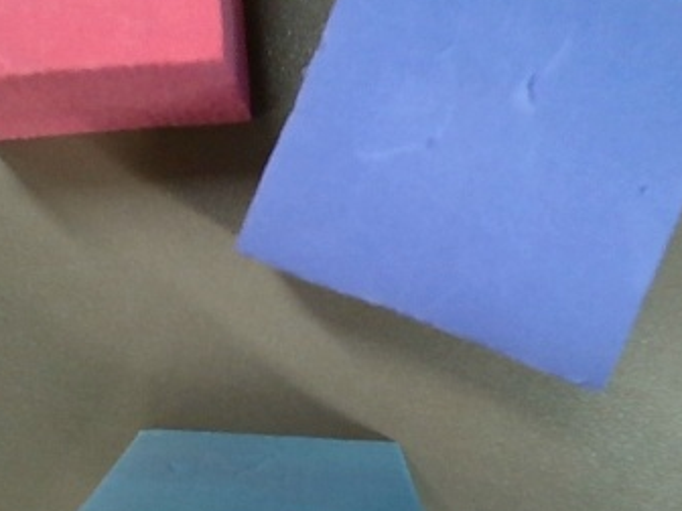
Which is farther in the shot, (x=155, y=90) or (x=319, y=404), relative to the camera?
(x=319, y=404)

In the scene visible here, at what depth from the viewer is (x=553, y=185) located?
0.393ft

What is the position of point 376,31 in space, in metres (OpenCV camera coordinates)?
(0.005, -0.032, 0.118)

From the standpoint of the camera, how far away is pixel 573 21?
0.120 meters

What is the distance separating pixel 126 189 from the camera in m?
0.176

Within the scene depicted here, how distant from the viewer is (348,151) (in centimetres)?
11.8

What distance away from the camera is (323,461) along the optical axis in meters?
0.161

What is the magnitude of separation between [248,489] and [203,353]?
1.77 inches

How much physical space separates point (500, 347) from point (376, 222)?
2.7cm

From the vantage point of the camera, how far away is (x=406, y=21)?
0.389 feet

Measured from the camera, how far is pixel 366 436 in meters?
0.180

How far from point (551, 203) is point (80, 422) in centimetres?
11.7

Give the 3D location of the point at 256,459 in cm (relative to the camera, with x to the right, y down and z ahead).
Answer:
(-1.7, 4.2, 15.9)

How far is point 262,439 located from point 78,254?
5.9 cm

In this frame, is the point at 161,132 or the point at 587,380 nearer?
the point at 587,380

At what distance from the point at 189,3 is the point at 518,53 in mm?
48

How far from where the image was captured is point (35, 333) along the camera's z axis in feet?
0.575

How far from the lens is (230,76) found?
13.0 cm

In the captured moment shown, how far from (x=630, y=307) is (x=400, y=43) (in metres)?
0.052

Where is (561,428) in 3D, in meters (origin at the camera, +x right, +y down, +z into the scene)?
(0.051, 0.040, 0.182)
